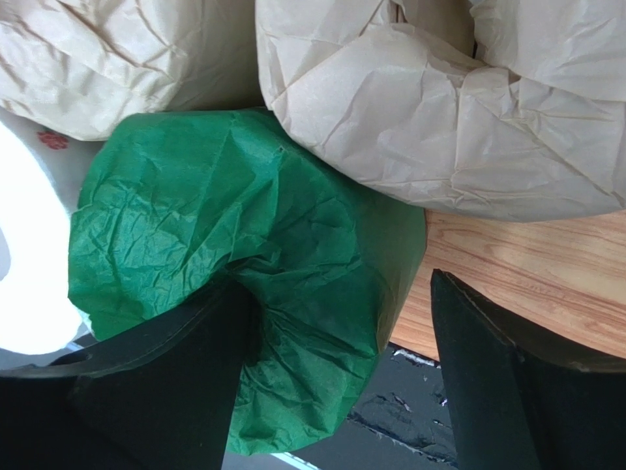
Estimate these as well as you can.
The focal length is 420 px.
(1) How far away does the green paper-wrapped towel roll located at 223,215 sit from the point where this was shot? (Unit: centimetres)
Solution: 10.8 cm or so.
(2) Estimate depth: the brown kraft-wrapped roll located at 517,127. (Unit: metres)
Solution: The brown kraft-wrapped roll located at 517,127 sits about 0.084 m away.
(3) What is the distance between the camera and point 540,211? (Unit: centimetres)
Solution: 8.8 cm or so.
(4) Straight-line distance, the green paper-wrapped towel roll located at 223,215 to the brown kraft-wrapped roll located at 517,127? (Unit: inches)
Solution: Just about 2.8 in.
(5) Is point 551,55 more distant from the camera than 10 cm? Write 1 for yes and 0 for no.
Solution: 0
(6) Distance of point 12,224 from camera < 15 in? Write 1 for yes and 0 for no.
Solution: 1
